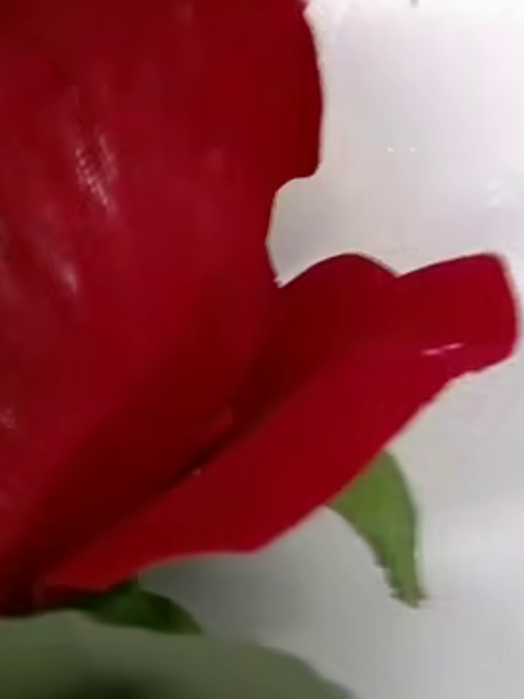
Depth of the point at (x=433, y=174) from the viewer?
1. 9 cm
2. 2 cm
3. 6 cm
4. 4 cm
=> 1
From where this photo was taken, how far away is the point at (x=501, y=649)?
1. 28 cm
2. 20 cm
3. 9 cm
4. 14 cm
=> 3
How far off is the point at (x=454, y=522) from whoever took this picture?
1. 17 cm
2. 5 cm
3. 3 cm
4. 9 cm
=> 4
